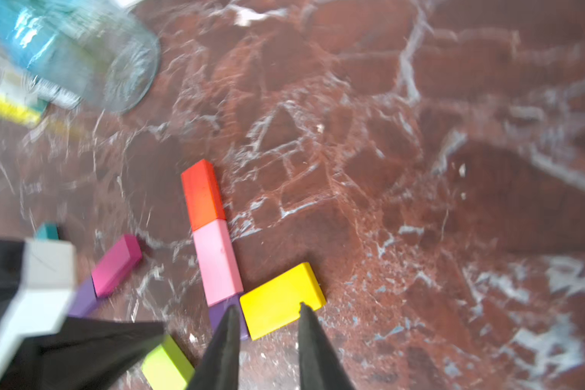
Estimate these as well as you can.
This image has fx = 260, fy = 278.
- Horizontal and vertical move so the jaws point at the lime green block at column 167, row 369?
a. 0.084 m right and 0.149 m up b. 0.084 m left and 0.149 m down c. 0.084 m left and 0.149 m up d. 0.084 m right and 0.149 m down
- b. 0.084 m left and 0.149 m down
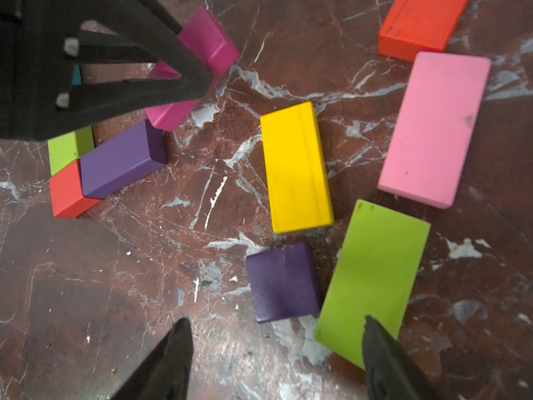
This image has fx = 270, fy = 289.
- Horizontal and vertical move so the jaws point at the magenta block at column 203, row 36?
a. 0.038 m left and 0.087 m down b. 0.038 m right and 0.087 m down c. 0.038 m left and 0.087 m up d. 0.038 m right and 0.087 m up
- c. 0.038 m left and 0.087 m up
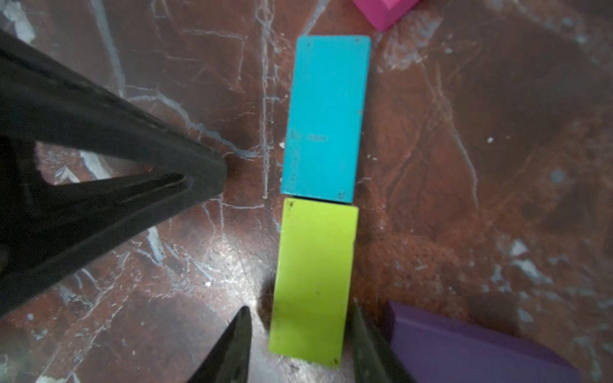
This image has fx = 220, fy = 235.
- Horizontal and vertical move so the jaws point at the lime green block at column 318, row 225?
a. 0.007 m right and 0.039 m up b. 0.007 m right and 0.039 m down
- a. 0.007 m right and 0.039 m up
